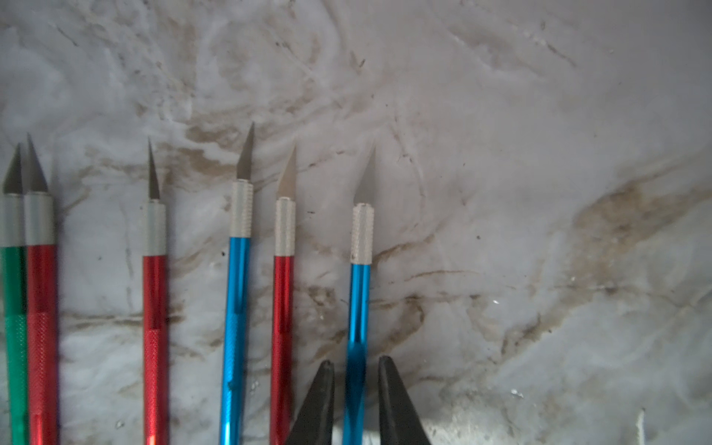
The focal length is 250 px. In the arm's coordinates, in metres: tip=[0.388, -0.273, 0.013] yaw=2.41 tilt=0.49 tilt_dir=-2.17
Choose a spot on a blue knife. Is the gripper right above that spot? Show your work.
Blue knife: at (362, 293)
Spot straight below the gripper: (352, 372)
Offset right in the picture ≈ 0.004 m
Offset up in the picture ≈ 0.028 m
Picture right, in the arm's axes = (cos(yaw), sin(yaw)) = (cos(2.41), sin(2.41)) = (-0.744, 0.668)
Picture up, in the arm's axes = (-sin(yaw), cos(yaw)) = (-0.668, -0.744)
Move = offset right · picture right + offset up · picture up = 0.004 · (-0.744, 0.668) + 0.028 · (-0.668, -0.744) = (-0.022, -0.018) m
Goal = tip + move = (0.388, -0.273) + (-0.022, -0.018) = (0.366, -0.291) m
Distance to move = √((-0.022)² + (-0.018)²) = 0.028 m
Lined up (within 0.02 m)? 0.028 ≥ 0.02, so no
